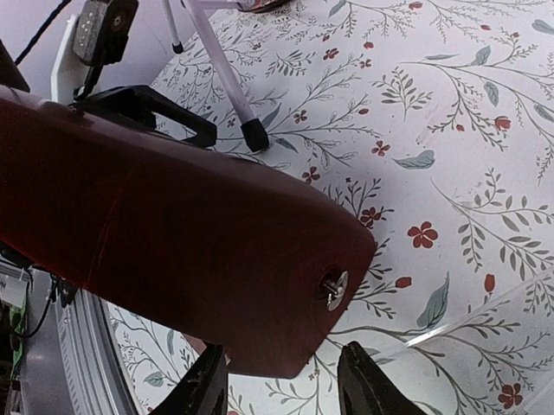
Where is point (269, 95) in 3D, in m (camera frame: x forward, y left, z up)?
(0.283, 0.009, 0.111)

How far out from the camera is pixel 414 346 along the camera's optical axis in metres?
0.13

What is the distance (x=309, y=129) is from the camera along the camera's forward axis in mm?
235

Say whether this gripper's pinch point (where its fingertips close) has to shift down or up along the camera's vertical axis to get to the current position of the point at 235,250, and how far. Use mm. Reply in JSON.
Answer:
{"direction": "up", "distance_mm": 37}

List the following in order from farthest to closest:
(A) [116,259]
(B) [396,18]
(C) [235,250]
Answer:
(B) [396,18] → (C) [235,250] → (A) [116,259]

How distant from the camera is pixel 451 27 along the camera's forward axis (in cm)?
19.3

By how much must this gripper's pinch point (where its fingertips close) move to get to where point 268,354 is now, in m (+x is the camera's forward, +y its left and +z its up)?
(0.037, 0.006, -0.019)

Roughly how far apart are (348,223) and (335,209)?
0.46 inches

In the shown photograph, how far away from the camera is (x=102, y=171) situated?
71 mm

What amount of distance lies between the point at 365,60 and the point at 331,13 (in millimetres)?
113

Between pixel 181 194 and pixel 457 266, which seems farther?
pixel 457 266

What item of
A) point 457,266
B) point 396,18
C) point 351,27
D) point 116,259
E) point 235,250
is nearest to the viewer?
point 116,259

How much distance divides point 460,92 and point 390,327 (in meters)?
0.16

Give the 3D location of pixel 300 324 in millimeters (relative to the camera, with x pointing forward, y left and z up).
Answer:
(138, -11, -59)

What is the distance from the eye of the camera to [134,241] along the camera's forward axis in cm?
7.7

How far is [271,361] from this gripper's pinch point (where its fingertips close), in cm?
4.9

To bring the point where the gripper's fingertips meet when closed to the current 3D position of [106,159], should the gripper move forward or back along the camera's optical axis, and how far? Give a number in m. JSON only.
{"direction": "back", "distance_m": 0.022}

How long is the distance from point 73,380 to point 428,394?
441 mm

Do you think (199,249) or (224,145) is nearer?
(199,249)

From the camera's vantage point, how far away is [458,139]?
16.2cm

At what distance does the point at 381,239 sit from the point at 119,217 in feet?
0.47

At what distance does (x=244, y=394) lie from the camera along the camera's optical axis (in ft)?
0.57

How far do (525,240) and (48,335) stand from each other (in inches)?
26.01

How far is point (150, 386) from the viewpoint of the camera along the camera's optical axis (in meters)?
0.22

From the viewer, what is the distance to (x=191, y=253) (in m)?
0.09

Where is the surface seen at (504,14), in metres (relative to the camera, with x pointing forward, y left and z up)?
(0.166, -0.198, 0.168)

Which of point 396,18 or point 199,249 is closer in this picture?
point 199,249
